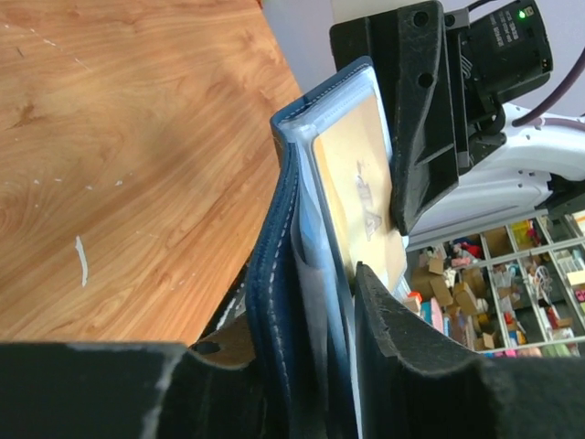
Lateral shift needed to align the end effector with the tan card at pixel column 350, row 150 in centimetres? right by 0.7 cm
From the camera, how far is the tan card at pixel column 350, row 150 in centimetres? about 14.2 cm
